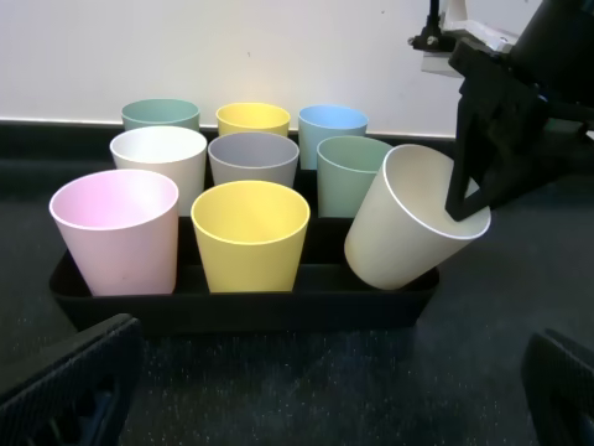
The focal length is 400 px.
Is a white cup in the frame? (yes/no)
=> Yes.
Give the depth of point (175, 124) relative to the camera. Give it in cm. No need to be exact. Number only.
=> 40
I need to know: is the black tray located at (239, 307) over 20 centimeters from the camera? (yes/no)
Don't guess: give "can't see it" if it isn't shown.
=> Yes.
Camera distance of point (391, 219)? Give it in cm. No need to be exact. Number only.
=> 25
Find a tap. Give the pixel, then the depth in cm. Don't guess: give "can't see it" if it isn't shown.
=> can't see it
